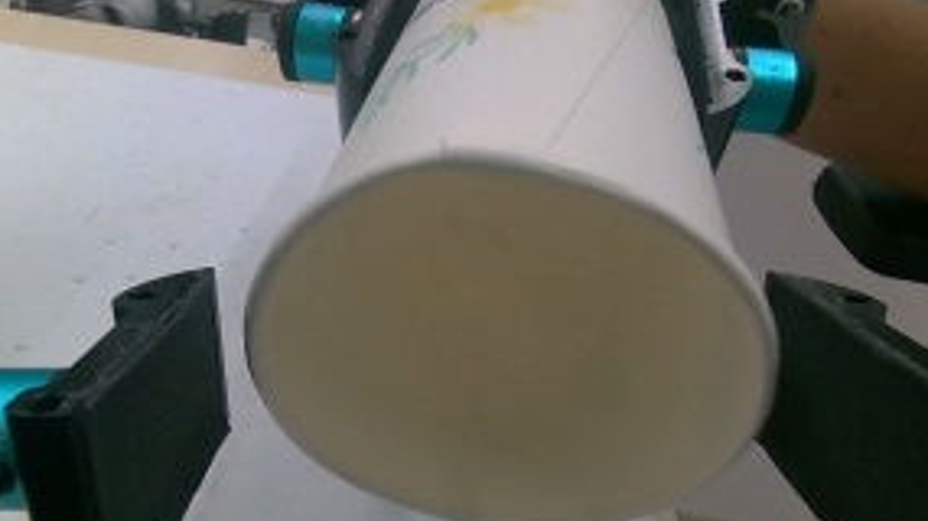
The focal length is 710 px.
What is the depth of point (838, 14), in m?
0.264
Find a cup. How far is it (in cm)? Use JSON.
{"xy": [512, 346], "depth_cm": 8.7}
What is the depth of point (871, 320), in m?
0.083
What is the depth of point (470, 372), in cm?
9.0
